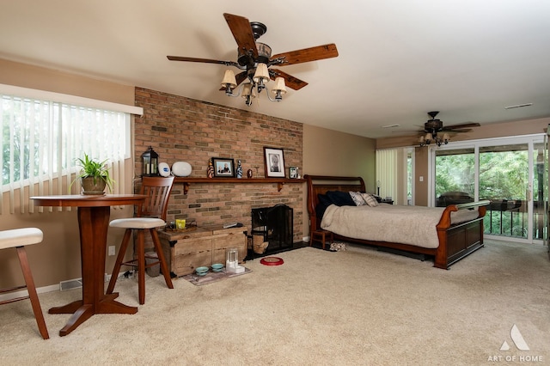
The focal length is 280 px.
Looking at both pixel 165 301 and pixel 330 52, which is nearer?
pixel 330 52

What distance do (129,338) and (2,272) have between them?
173 centimetres

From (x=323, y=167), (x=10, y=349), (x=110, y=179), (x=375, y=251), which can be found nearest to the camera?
(x=10, y=349)

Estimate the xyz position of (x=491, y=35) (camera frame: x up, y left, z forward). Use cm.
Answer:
(118, -174, 226)

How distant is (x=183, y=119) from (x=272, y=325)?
9.56 feet

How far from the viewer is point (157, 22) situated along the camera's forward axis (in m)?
2.12

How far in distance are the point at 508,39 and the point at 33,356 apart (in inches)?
164

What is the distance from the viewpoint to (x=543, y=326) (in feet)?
7.20

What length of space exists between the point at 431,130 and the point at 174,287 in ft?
15.3

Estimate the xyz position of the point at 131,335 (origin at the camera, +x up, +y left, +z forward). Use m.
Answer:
(-1.11, 1.04, 2.05)

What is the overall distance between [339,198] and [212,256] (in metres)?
2.85

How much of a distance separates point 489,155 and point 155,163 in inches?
248

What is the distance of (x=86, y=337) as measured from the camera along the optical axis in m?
2.03

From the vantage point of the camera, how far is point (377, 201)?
20.0ft

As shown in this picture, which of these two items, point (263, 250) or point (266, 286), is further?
point (263, 250)

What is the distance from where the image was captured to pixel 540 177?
5273mm

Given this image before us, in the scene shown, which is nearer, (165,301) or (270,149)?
(165,301)

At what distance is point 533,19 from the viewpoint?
6.66ft

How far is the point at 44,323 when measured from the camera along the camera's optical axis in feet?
6.66

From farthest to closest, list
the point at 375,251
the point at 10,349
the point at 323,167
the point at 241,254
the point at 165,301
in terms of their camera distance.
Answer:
the point at 323,167, the point at 375,251, the point at 241,254, the point at 165,301, the point at 10,349

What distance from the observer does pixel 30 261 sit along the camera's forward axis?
9.23 feet

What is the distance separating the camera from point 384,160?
729 cm

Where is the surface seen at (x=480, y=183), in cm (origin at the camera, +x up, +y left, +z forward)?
(-1, -428, 588)
